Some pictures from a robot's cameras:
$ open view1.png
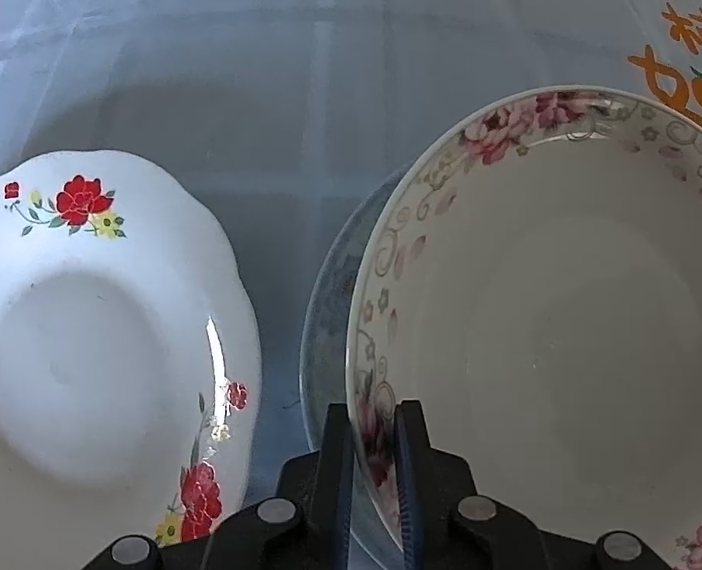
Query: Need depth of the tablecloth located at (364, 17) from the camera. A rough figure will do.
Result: 220 mm
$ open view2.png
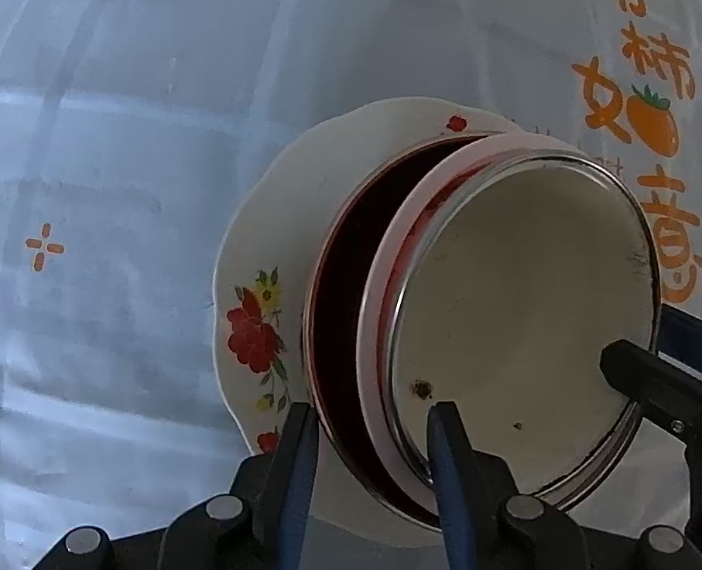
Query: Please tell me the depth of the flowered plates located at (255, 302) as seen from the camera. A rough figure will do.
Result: 163 mm
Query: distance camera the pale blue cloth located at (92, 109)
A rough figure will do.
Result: 191 mm
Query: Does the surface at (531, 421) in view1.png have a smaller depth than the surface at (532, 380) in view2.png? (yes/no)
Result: Yes
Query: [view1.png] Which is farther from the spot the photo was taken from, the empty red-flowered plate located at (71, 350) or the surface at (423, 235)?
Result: The empty red-flowered plate located at (71, 350)
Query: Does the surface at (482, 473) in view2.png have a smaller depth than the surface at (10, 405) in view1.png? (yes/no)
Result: Yes
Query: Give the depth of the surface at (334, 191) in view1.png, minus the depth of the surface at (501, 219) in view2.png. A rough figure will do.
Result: 35 mm
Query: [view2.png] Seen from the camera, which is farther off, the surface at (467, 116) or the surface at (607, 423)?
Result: The surface at (467, 116)
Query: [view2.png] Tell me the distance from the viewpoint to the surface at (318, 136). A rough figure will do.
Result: 168 mm
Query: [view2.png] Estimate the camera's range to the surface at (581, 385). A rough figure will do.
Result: 154 mm
